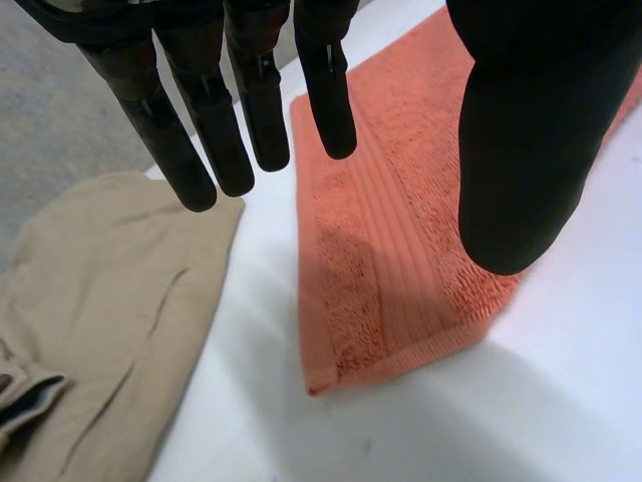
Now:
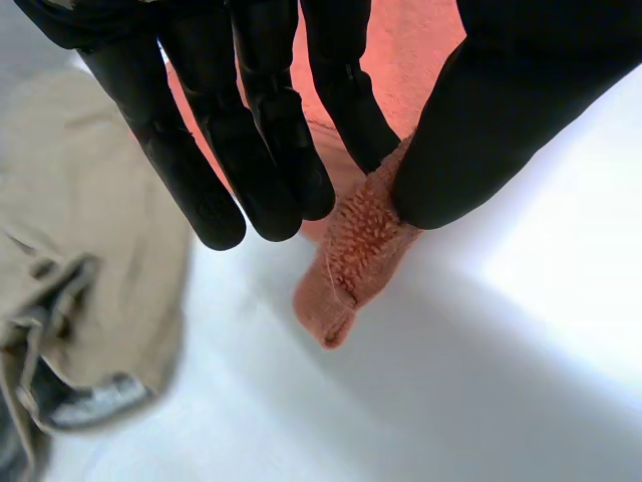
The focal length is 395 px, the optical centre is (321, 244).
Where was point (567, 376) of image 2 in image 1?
out of view
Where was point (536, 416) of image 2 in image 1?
out of view
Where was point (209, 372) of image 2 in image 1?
out of view
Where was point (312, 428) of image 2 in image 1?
out of view
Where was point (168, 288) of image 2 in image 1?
[134, 444]
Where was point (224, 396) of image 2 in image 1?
out of view
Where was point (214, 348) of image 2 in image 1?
out of view
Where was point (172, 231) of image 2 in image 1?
[166, 361]
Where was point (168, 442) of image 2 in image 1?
out of view
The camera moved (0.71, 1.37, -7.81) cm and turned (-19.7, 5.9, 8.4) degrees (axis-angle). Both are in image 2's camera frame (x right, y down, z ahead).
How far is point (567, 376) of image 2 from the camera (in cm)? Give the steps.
Match in image 1: out of view, so can't triangulate
Depth by eye ~ 19.2 cm
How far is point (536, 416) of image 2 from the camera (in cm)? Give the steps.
Match in image 1: out of view, so can't triangulate
Depth by eye ~ 19.3 cm
